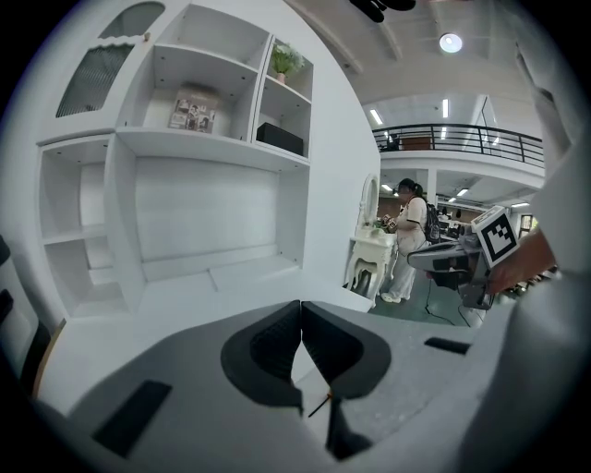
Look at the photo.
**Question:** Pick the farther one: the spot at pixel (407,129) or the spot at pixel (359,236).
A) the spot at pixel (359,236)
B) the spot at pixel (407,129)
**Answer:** B

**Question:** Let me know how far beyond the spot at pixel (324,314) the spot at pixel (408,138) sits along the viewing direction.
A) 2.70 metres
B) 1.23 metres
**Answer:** A

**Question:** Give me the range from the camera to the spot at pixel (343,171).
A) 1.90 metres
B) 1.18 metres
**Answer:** B

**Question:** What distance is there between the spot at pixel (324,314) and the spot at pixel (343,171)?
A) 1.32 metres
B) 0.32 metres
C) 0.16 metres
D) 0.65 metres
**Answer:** A

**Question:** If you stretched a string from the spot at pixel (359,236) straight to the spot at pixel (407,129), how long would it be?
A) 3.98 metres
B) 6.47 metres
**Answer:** A

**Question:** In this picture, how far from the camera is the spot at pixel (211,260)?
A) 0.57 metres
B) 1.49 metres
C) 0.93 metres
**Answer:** A

